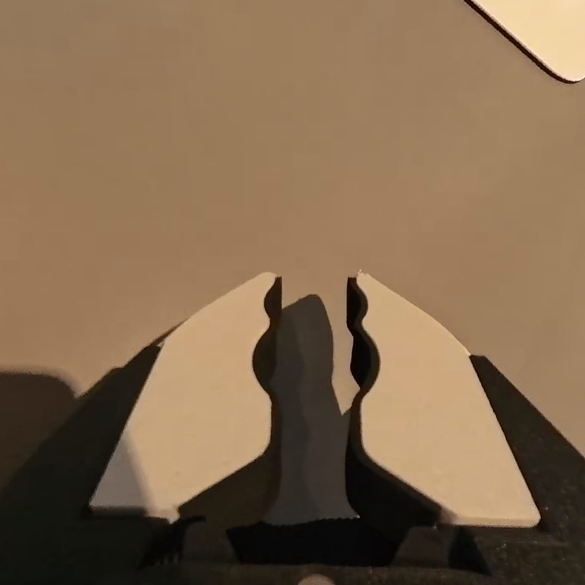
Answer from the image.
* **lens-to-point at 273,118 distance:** 18.7 centimeters.
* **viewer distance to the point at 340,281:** 17.2 centimeters.
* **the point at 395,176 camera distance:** 20.1 centimeters.
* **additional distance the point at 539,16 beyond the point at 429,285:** 10.3 centimeters.
